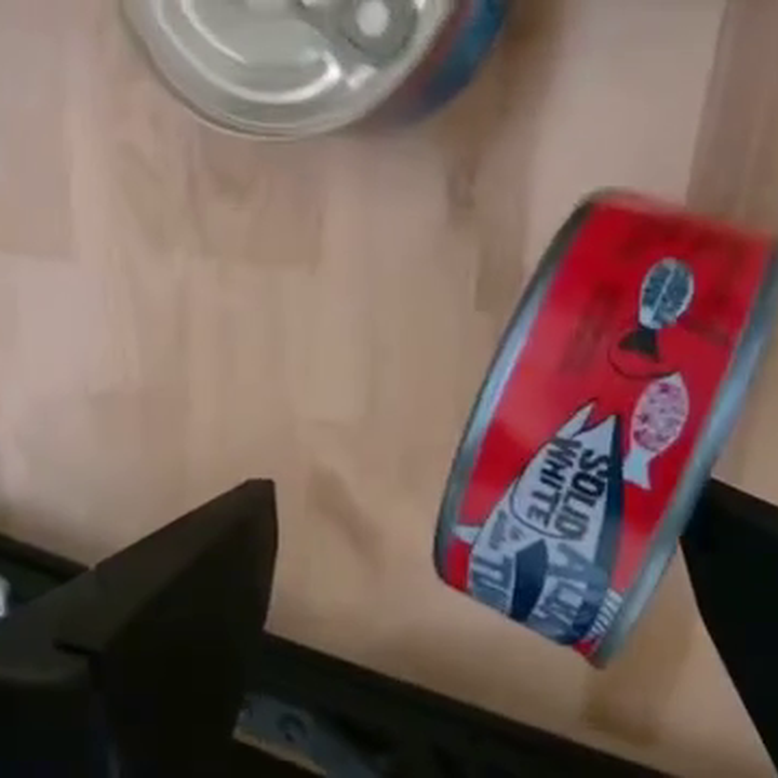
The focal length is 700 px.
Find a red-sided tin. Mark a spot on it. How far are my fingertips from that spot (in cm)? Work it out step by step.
Where the fingertips would meet: pixel (469, 518), depth ≈ 11.0 cm
Red-sided tin: pixel (608, 400), depth ≈ 9.8 cm
Forward = object depth - fingertip depth = 9.8 - 11.0 = -1.2 cm
Right of the fingertips ≈ 1.8 cm
Down from the fingertips ≈ -1.8 cm
Straight-line distance = √(forward² + right² + down²) = √((-1.2)² + 1.8² + (-1.8)²) = 2.8 cm
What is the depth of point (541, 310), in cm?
10.3
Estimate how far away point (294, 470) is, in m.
0.225
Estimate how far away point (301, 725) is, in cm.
21.8
